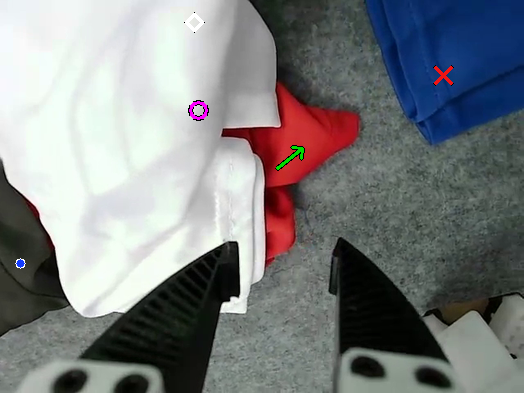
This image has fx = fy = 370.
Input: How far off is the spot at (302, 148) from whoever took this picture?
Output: 18.6cm
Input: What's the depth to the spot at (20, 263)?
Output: 20.4cm
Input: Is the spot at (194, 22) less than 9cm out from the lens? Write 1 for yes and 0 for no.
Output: 0
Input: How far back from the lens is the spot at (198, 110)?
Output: 14.0cm
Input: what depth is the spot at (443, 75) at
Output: 18.2cm
